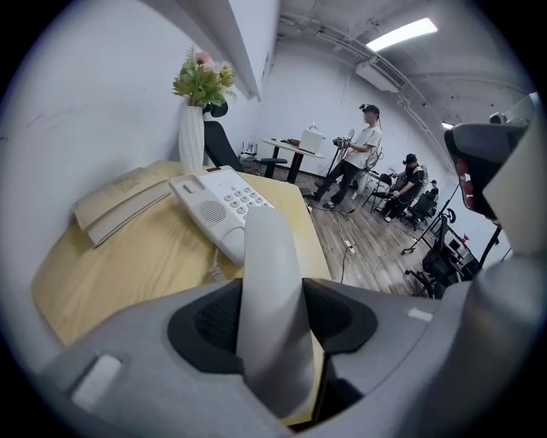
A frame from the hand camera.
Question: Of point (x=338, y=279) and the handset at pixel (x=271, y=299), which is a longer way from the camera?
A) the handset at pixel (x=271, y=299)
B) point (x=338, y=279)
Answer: B)

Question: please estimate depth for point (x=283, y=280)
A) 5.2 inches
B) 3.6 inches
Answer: B)

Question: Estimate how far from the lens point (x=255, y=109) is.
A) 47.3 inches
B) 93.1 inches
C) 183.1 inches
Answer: B)

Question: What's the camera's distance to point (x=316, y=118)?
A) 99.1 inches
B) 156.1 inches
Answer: A)

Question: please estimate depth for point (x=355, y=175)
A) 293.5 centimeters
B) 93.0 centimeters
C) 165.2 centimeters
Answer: C)

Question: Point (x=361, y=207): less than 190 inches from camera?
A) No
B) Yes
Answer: B)

